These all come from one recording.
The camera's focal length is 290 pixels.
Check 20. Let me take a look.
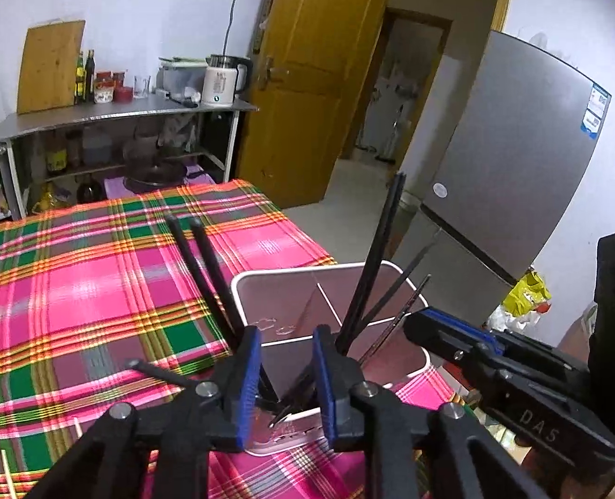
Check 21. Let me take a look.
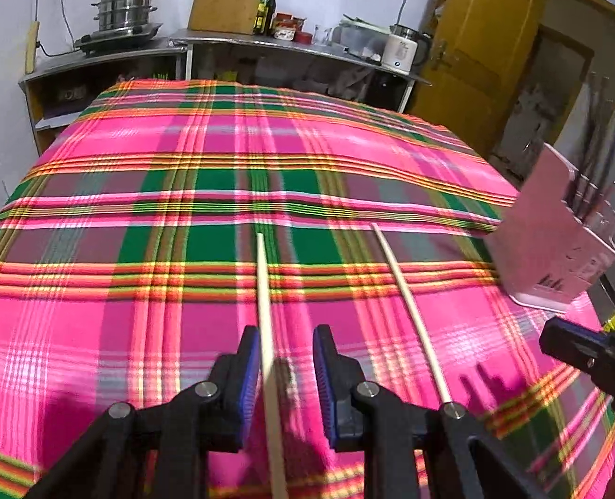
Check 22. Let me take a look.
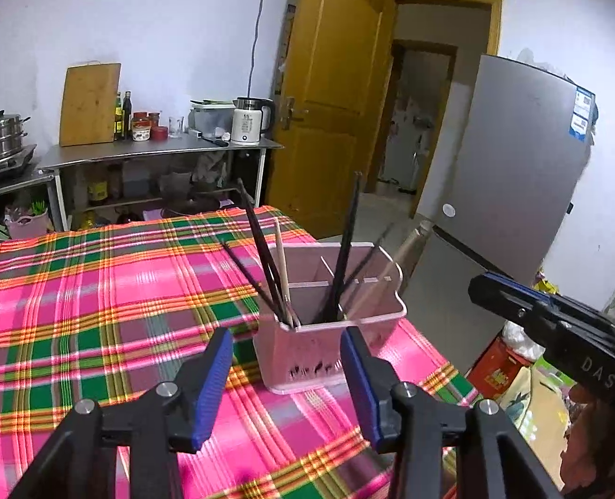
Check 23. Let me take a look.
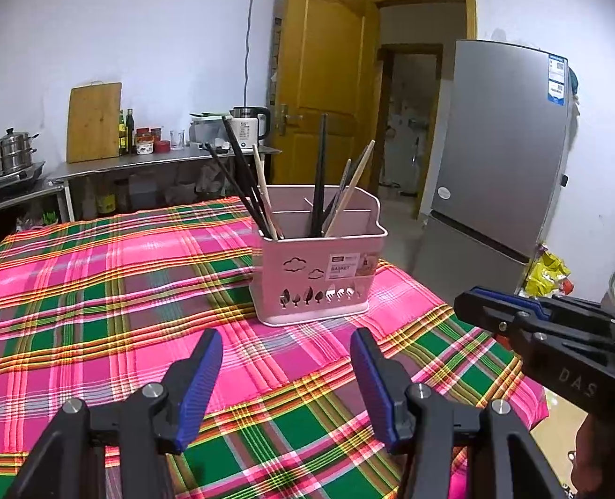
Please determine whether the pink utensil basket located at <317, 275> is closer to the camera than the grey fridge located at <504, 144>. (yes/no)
Yes.
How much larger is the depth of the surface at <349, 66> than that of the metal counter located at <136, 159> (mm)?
Estimated 478 mm.
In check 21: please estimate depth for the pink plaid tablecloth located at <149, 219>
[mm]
It's 191 mm away.
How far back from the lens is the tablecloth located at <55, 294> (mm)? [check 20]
It's roughly 246 mm from the lens.
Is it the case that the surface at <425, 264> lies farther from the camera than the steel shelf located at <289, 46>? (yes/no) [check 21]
No.
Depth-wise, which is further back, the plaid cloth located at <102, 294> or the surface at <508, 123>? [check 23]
The surface at <508, 123> is the more distant one.
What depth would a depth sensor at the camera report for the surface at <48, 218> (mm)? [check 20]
Maybe 338 mm.
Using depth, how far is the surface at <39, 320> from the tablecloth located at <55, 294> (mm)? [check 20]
Somewhere around 43 mm.
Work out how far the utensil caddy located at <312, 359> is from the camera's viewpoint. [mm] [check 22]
Its depth is about 285 mm.
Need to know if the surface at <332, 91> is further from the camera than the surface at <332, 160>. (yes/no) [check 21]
Yes.
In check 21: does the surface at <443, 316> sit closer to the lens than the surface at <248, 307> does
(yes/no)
No.
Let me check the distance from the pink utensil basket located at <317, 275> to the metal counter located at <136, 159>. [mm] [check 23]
Looks like 1267 mm.
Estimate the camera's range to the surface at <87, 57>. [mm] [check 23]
953 mm or so.
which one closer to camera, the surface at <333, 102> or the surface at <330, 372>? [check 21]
Looks like the surface at <330, 372>.
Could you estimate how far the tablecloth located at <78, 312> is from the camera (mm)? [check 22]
305 mm, roughly.
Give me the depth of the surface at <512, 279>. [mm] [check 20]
It's 827 mm away.
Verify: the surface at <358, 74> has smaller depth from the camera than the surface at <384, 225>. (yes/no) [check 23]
Yes.
